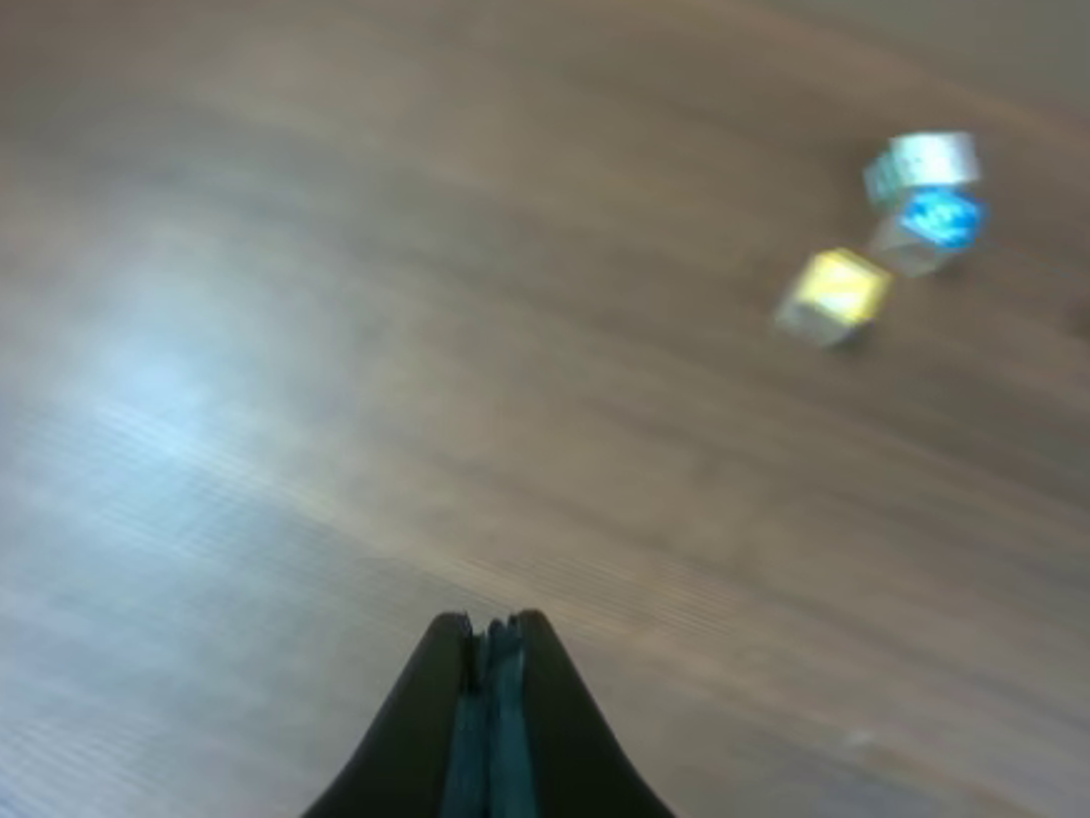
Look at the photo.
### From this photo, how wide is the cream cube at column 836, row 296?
3.8 centimeters

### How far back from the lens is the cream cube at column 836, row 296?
39.1 centimeters

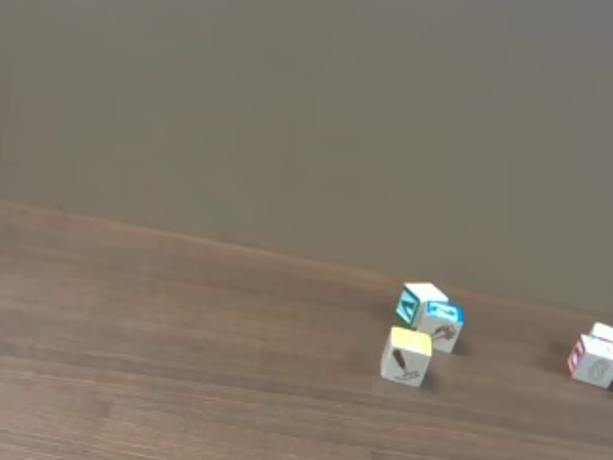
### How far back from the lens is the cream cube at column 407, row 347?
45.3 centimeters

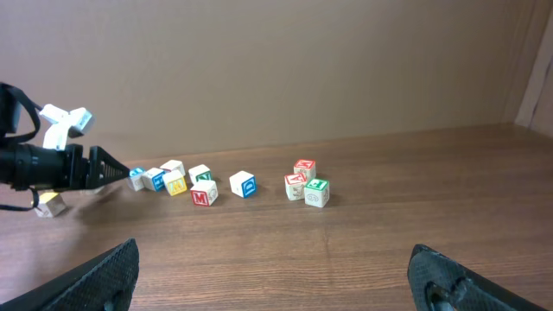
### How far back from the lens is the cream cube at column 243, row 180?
45.7 centimeters

